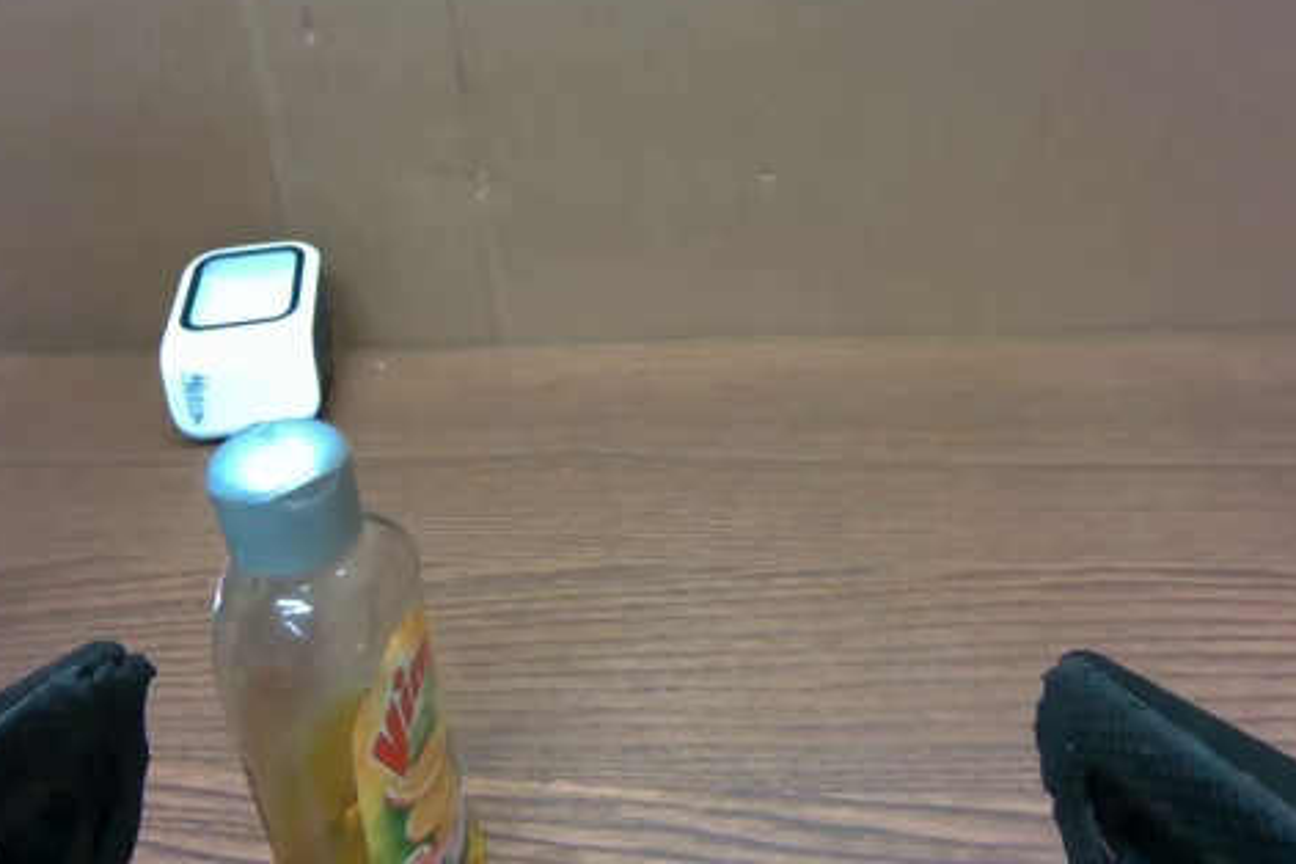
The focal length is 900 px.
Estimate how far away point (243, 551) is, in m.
0.197
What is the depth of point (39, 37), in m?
0.606
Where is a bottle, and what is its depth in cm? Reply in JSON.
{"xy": [326, 670], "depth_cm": 20.2}
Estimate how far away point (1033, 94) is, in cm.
54.5
